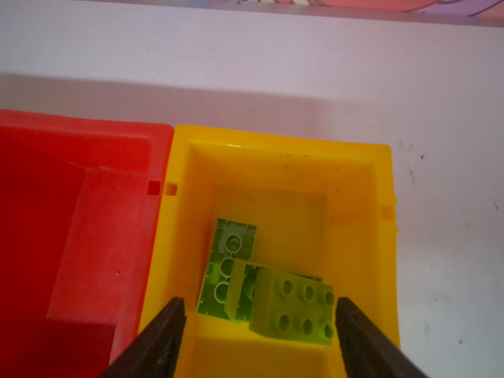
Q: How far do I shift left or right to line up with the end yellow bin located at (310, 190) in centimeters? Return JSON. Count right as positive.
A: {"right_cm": 4.0}
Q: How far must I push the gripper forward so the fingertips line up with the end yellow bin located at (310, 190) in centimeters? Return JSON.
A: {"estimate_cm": 9.6}
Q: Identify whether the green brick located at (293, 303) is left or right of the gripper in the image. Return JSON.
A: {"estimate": "right"}
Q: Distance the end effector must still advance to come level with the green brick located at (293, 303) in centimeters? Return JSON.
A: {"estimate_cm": 1.6}
